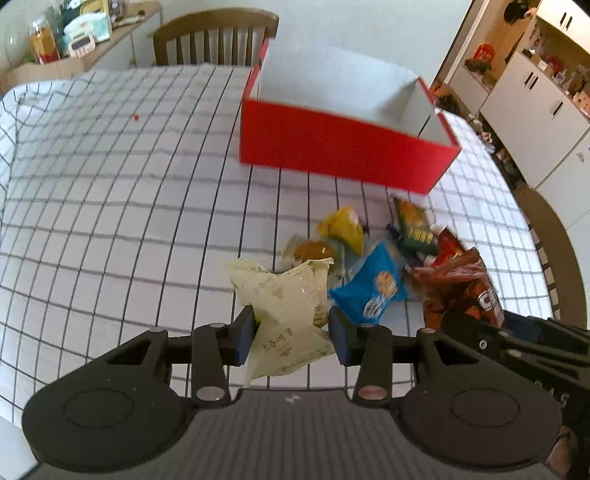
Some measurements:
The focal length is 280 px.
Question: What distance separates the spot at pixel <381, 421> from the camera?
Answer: approximately 4.9 cm

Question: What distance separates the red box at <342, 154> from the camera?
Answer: approximately 32.6 cm

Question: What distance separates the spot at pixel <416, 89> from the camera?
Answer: approximately 40.1 cm

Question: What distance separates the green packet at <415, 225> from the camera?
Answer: approximately 30.5 cm

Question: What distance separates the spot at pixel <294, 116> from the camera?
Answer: approximately 27.6 cm

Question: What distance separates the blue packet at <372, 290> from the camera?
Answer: approximately 25.1 cm

